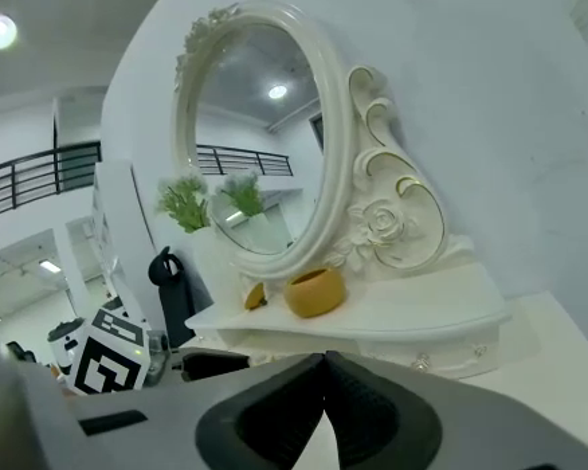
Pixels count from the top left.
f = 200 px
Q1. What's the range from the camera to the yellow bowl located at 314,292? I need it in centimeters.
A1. 27.8 centimeters

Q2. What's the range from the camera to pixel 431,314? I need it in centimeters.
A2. 16.9 centimeters

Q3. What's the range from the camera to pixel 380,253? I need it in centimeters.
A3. 28.8 centimeters

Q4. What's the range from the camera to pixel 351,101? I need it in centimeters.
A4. 25.6 centimeters

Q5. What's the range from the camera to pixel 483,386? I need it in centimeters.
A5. 12.0 centimeters

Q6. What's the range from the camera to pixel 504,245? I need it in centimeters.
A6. 20.0 centimeters

